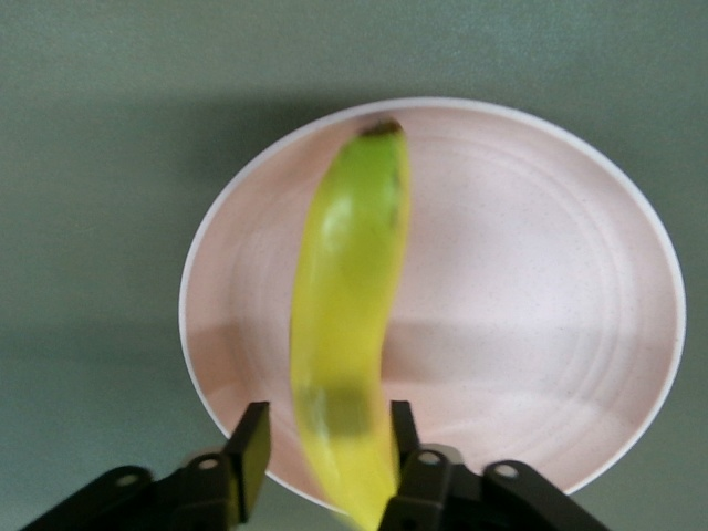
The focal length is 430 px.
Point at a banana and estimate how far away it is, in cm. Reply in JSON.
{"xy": [347, 289], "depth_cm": 14.8}
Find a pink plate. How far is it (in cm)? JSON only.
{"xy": [532, 289], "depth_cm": 17.8}
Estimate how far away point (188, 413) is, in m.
0.235
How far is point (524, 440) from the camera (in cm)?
20.2
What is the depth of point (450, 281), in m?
0.182
